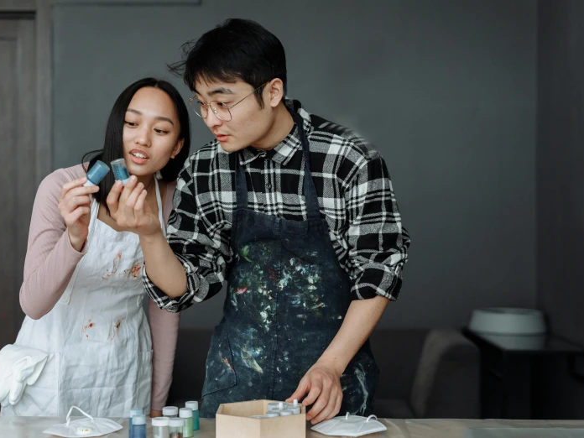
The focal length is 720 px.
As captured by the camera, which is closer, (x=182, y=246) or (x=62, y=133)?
(x=182, y=246)

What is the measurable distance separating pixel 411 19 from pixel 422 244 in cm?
113

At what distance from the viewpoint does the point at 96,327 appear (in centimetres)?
199

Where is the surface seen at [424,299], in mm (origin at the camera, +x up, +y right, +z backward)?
(-409, 668, -3619)

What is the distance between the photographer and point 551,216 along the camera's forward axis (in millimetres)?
3342

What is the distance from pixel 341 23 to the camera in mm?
3593

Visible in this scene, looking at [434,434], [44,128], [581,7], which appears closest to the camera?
[434,434]

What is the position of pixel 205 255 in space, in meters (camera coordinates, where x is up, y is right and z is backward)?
(-0.09, -0.21, -1.79)

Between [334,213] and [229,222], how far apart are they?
27 centimetres

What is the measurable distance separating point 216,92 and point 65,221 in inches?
18.2

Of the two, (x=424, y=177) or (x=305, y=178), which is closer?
(x=305, y=178)

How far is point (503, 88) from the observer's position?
358 cm

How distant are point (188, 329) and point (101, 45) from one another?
4.88 feet

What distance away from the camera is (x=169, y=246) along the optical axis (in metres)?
1.74

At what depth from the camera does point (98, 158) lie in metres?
2.06

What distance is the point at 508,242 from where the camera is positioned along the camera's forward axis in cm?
359

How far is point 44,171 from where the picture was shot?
3.59 meters

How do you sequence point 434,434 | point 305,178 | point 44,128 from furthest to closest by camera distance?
point 44,128
point 305,178
point 434,434

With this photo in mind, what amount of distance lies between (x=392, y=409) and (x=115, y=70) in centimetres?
214

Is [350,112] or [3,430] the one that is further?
[350,112]

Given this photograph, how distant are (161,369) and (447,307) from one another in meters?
1.87

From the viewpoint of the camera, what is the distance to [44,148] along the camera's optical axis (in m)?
3.59

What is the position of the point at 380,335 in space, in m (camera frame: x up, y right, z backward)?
(-0.57, 0.44, -3.54)
